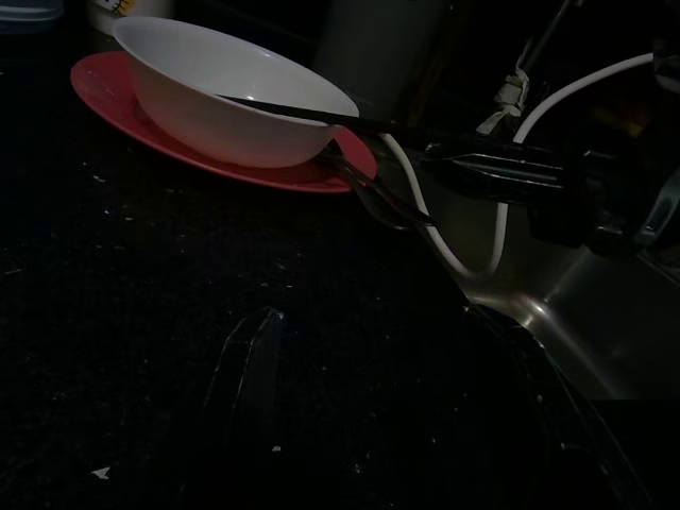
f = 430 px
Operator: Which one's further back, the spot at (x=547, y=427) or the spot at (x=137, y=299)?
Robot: The spot at (x=137, y=299).
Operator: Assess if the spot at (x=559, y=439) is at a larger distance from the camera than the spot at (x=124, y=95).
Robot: Nope.
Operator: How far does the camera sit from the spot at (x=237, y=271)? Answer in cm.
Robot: 20.3cm.
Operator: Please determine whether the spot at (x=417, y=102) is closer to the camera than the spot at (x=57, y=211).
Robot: Nope.
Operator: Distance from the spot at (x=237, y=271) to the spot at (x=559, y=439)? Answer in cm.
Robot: 16.1cm.
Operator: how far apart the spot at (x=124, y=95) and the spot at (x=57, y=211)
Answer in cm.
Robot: 13.2cm.
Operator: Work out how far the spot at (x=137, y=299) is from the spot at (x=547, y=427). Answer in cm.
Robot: 14.9cm.
